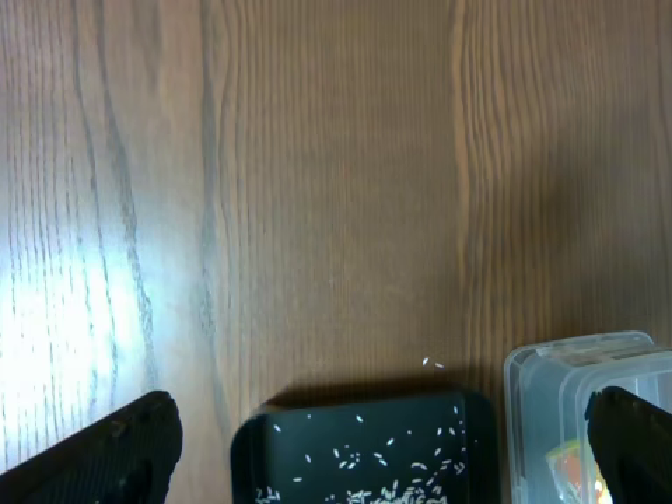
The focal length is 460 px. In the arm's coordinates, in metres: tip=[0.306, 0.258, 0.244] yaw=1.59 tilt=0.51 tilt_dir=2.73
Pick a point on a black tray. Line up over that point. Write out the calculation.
Black tray: pixel (350, 436)
Where the gripper would land: (302, 298)
Offset right in the picture ≈ 0.037 m
Offset up in the picture ≈ -0.106 m
Picture right, in the arm's axes = (cos(yaw), sin(yaw)) = (cos(1.59), sin(1.59)) = (-0.019, 1.000)
Picture up, in the arm's axes = (-sin(yaw), cos(yaw)) = (-1.000, -0.019)
Move = offset right × picture right + offset up × picture up = 0.037 × (-0.019, 1.000) + (-0.106) × (-1.000, -0.019) = (0.105, 0.039) m
Target = tip + move = (0.306, 0.258) + (0.105, 0.039) = (0.411, 0.297) m
Distance to move = √(0.105² + 0.039²) = 0.112 m
Lined up already (within 0.02 m)? 0.112 ≥ 0.02, so no
